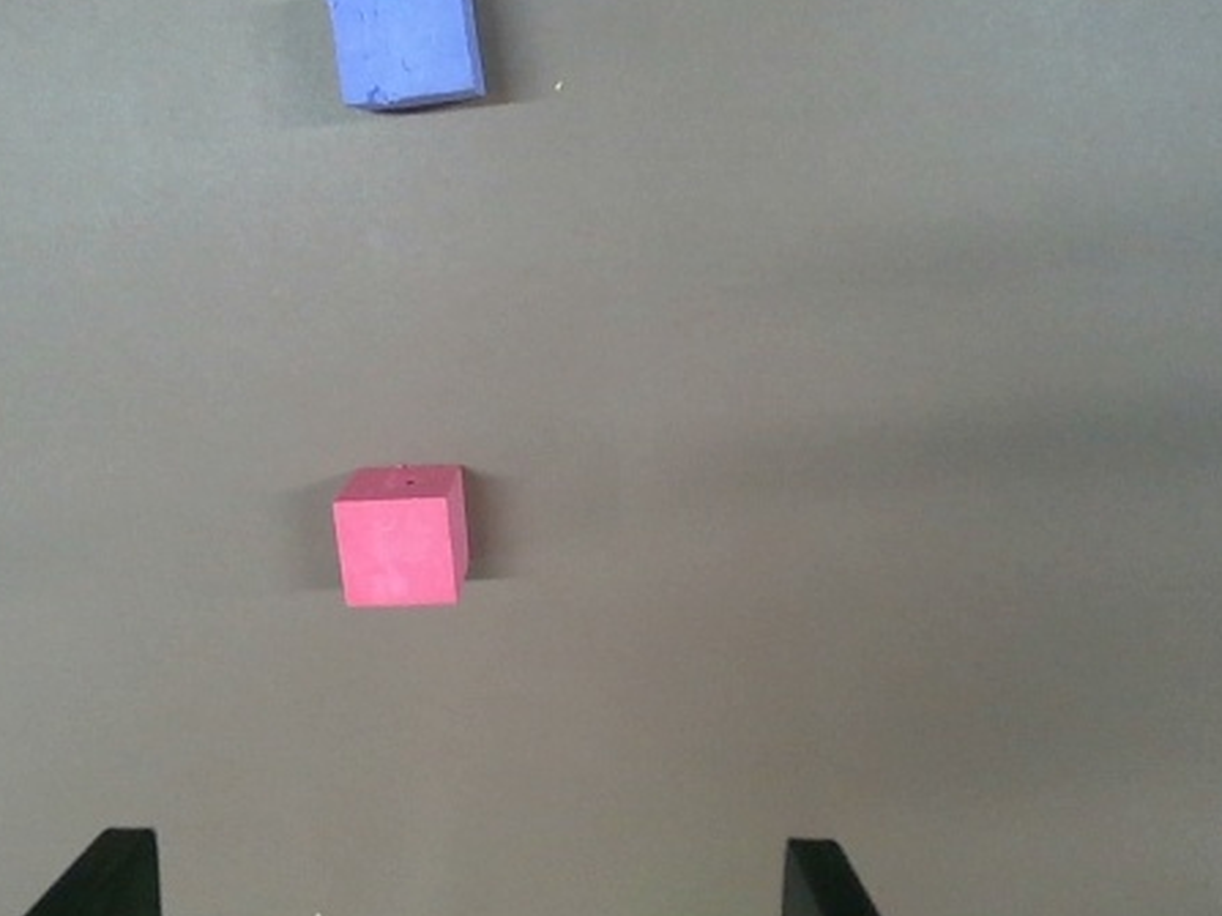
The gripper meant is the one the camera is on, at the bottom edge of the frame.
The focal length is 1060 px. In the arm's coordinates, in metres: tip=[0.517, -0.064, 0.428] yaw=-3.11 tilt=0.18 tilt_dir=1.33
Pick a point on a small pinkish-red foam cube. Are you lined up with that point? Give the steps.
Small pinkish-red foam cube: at (400, 515)
Where the gripper would land: (557, 403)
Gap right in the image ≈ -0.080 m
Gap up in the image ≈ -0.048 m
Image right, in the arm's axes = (cos(yaw), sin(yaw)) = (cos(-3.11), sin(-3.11)) = (-1.000, -0.032)
Image up, in the arm's axes = (-sin(yaw), cos(yaw)) = (0.032, -1.000)
Move = gap right × image right + gap up × image up = -0.080 × (-1.000, -0.032) + (-0.048) × (0.032, -1.000) = (0.078, 0.051) m
New position = tip + move = (0.517, -0.064) + (0.078, 0.051) = (0.595, -0.013) m
Length of the move = √(0.078² + 0.051²) = 0.093 m
Lined up (within 0.02 m)? 0.093 ≥ 0.02, so no
